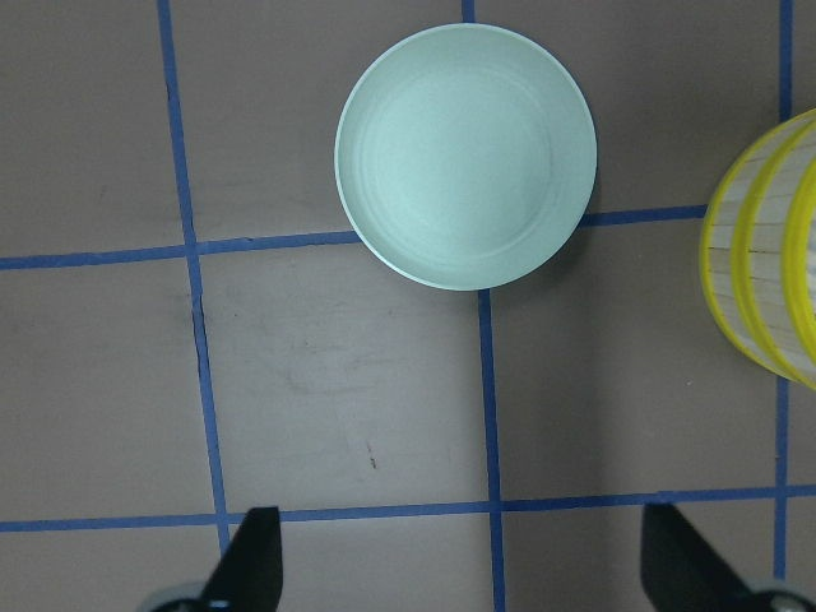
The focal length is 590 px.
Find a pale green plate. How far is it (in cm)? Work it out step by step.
Pixel: (467, 156)
Edges: (371, 251), (559, 62)
Span in the image = √((559 - 371)² + (251 - 62)²) = 267 px
Physical span ≈ 19.9 cm
Depth = focal length · physical span / span in the image = 590 · 19.9 / 267 = 44.0 cm
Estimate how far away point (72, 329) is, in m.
0.505
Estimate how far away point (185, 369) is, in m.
0.506
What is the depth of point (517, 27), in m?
0.461
